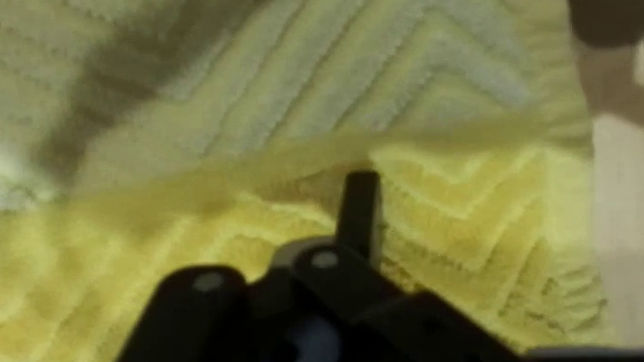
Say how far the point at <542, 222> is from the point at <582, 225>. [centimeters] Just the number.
1
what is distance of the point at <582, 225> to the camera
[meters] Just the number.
0.17
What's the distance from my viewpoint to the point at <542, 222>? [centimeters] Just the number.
16
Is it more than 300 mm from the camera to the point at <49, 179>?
no
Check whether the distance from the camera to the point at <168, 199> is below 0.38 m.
yes
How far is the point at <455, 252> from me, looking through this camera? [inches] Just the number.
6
